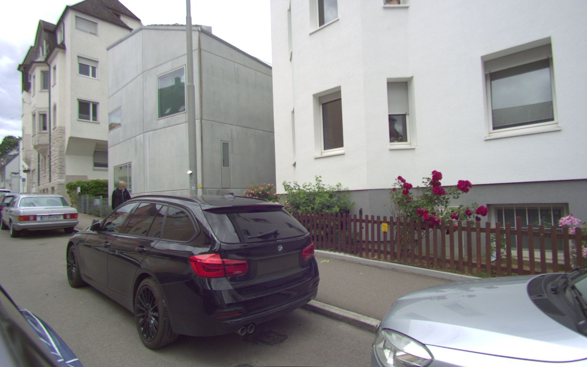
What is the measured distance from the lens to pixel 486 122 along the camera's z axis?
586cm

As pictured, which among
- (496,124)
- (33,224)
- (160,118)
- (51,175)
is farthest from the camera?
(51,175)

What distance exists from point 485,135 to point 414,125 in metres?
1.48

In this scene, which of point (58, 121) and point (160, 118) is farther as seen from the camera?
point (58, 121)

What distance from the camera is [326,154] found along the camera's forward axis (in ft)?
25.7

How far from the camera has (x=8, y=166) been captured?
2057 inches

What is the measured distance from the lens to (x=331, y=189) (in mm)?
7342

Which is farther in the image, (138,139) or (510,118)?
(138,139)

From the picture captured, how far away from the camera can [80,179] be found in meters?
23.1

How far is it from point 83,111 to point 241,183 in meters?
20.4

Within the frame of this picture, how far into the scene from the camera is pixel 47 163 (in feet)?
81.9

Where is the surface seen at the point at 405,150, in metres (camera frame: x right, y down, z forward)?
(2.58, -0.68, 6.74)

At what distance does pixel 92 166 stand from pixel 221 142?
52.0 ft

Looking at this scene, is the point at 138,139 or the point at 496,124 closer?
the point at 496,124

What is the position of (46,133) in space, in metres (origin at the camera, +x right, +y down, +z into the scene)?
(-19.50, -3.83, 24.59)

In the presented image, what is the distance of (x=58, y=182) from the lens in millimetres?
22023

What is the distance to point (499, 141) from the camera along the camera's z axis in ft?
18.8

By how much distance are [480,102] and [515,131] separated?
2.78ft

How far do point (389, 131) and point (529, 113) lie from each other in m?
2.62

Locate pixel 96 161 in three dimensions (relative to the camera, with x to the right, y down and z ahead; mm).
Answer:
(-15229, -1579, 24103)

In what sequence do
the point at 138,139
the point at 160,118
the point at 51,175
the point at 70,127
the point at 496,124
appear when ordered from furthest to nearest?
the point at 51,175 → the point at 70,127 → the point at 138,139 → the point at 160,118 → the point at 496,124

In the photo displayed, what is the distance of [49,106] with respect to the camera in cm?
2421

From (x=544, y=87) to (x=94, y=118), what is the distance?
1021 inches
